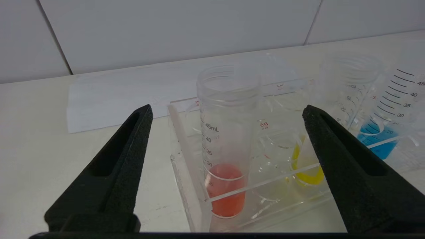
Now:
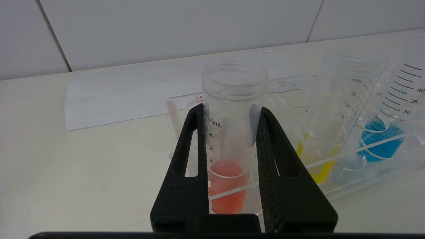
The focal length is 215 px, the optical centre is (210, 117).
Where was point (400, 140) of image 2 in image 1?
[394, 142]
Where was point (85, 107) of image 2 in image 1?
[86, 110]
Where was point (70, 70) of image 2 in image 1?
[71, 73]
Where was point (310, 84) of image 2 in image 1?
[307, 87]
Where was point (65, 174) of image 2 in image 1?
[68, 176]
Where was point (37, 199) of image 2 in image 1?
[41, 201]
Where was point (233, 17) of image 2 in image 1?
[232, 20]
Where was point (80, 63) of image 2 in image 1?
[81, 65]
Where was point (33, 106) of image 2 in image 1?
[35, 109]
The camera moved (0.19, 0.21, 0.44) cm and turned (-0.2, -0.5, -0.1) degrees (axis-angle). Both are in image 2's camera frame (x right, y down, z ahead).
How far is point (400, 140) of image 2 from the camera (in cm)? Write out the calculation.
In image 1: (394, 142)
Lens distortion: small
Corrected for the turn = (394, 142) rotated by (0.2, 0.5, 0.1) degrees = (397, 142)
Disparity in x = 397 − 400 = -3 px, too small to triangulate
Estimated depth ≈ 17.0 cm
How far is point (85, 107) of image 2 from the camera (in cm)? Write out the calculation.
In image 1: (86, 110)
Lens distortion: small
Corrected for the turn = (86, 110) rotated by (0.2, 0.5, 0.1) degrees = (88, 109)
Disparity in x = 88 − 85 = 3 px, too small to triangulate
Estimated depth ≈ 24.4 cm
